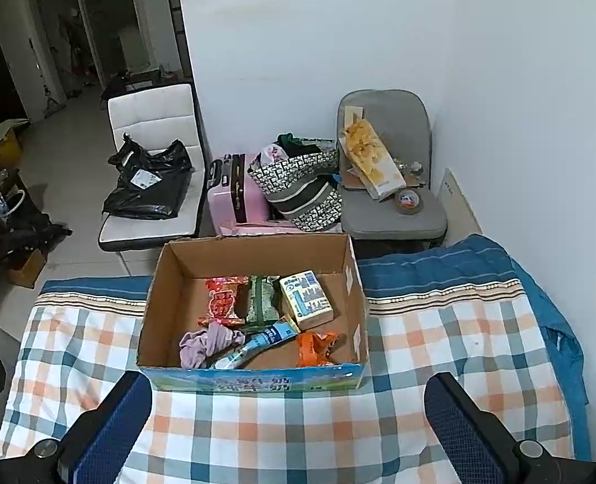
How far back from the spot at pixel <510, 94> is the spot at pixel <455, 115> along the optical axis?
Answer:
38.0 cm
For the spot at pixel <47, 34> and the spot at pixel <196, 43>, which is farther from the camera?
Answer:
the spot at pixel <47, 34>
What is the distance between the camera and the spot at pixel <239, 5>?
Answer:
105.4 cm
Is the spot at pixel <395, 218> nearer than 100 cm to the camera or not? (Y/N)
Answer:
N
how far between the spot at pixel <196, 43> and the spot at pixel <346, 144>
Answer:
71.6 cm
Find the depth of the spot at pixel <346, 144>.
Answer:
131.9 cm
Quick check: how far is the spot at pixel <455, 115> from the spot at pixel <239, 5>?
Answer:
88.4 cm
